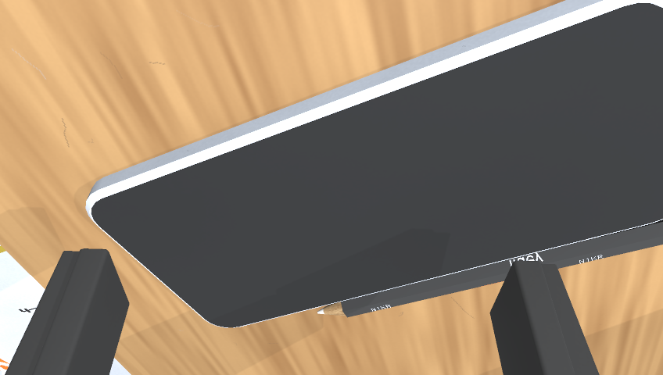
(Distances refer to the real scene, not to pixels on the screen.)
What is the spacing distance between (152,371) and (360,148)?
15.6cm

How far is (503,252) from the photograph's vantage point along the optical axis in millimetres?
166

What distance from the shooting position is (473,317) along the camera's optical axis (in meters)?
0.20

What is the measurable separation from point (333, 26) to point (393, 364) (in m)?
0.15

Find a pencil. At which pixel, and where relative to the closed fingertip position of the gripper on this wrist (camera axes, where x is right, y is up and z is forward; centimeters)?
(501,269), offset (5.7, -0.2, 3.5)

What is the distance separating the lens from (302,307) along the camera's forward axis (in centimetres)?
18.8

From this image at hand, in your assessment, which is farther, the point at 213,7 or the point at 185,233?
the point at 185,233

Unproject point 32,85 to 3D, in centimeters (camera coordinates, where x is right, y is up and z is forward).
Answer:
(-7.2, 2.5, 13.7)

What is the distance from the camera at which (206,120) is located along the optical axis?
14.4 centimetres

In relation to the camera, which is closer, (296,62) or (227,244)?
(296,62)

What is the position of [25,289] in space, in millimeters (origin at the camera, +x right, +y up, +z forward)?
(-108, -36, 200)

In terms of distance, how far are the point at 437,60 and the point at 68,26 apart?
0.08 m

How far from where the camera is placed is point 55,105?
5.56 inches

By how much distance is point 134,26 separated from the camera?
12.6 centimetres

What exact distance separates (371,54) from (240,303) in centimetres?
9.8

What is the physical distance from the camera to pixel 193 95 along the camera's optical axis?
0.454 ft

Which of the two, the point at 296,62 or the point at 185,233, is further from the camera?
the point at 185,233

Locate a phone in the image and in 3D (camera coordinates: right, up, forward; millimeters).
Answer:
(410, 169), at (20, 4, 143)

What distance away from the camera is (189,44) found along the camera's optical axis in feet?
0.42
